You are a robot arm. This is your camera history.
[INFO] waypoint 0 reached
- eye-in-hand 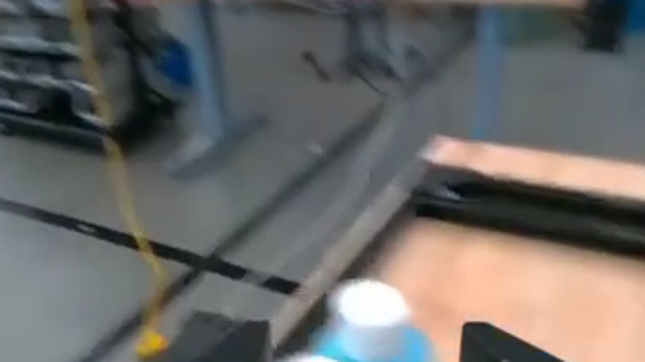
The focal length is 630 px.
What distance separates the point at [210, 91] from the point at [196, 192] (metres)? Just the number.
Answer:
0.55
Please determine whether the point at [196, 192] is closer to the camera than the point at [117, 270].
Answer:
No.
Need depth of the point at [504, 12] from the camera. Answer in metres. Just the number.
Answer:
2.08
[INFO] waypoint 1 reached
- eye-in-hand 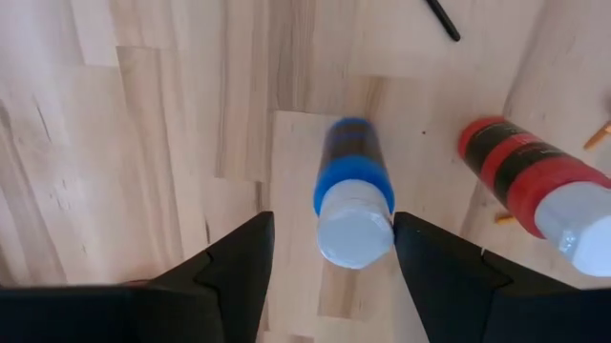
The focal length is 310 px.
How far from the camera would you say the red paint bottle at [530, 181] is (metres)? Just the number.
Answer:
0.12
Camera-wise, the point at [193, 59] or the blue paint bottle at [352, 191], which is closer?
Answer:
blue paint bottle at [352, 191]
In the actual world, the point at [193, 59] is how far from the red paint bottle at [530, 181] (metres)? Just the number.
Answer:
0.18
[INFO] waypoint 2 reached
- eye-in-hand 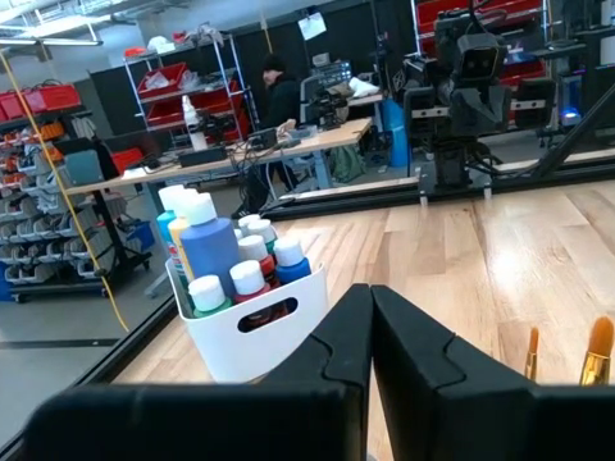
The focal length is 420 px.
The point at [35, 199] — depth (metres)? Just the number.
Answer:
2.85
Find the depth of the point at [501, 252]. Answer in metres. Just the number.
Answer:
0.50
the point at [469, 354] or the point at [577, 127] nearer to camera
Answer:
point at [469, 354]
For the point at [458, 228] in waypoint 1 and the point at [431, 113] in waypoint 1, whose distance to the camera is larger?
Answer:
point at [458, 228] in waypoint 1
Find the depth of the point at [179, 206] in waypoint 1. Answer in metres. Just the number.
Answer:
0.23
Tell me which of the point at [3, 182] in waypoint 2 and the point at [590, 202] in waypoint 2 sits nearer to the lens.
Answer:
point at [590, 202] in waypoint 2
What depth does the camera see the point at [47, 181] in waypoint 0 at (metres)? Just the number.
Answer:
2.73
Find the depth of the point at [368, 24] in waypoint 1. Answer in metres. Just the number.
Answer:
0.17
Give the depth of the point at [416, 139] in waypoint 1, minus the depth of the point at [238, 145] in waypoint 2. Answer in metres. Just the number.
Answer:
-2.21
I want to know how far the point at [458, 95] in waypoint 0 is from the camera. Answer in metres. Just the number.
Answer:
3.28
